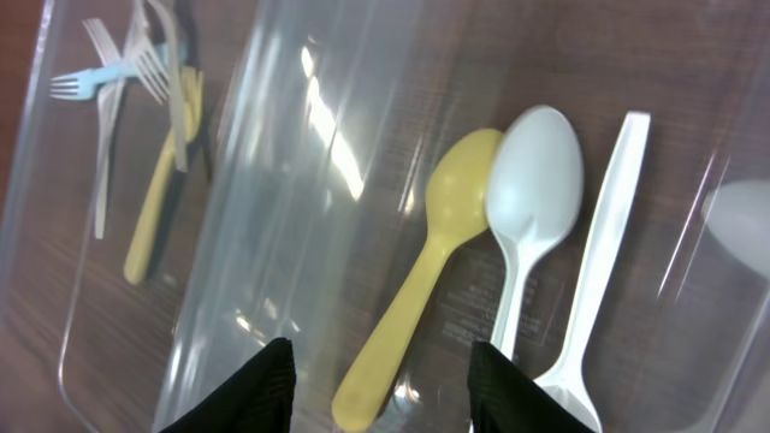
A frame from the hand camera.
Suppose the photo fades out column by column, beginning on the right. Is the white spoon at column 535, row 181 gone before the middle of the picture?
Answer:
yes
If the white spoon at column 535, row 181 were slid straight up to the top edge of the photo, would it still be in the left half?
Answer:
no
